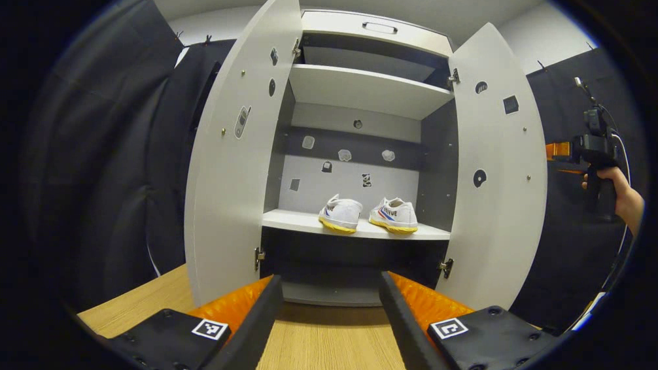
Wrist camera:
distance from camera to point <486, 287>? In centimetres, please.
~26.8 centimetres

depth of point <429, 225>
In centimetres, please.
~57.4 centimetres

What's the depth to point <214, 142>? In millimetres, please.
~208 millimetres

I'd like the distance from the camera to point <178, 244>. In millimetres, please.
~789 millimetres

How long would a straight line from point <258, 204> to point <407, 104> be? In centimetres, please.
~56.4 centimetres

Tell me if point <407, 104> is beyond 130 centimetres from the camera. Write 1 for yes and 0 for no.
0

